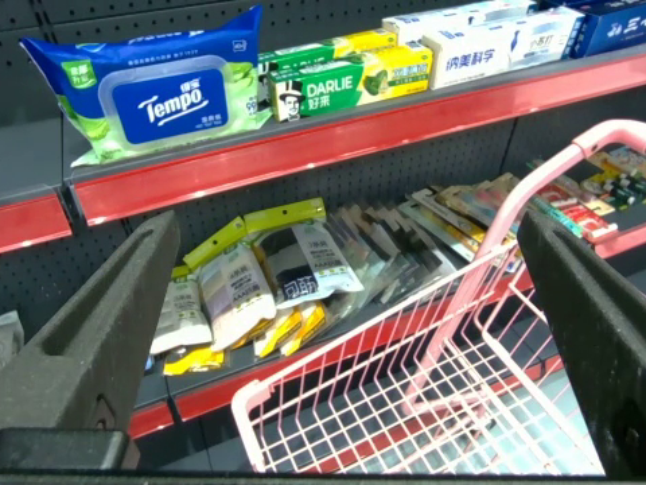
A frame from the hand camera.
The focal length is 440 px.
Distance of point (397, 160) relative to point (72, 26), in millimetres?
628 mm.

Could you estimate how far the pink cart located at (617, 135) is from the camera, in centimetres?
53.9 cm.

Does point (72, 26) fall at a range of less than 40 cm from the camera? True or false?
False.

